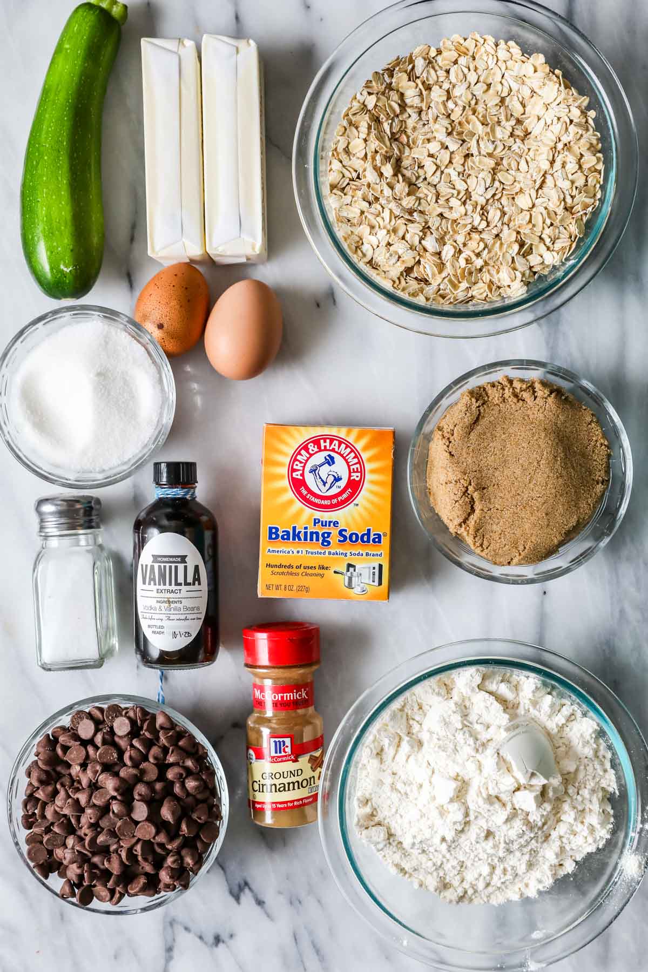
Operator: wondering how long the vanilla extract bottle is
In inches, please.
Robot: 4.2 in
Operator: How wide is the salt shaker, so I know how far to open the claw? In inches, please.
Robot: 1.7 in
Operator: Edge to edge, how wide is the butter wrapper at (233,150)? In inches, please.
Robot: 1.3 in
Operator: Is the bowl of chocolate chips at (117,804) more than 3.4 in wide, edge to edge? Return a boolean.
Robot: true
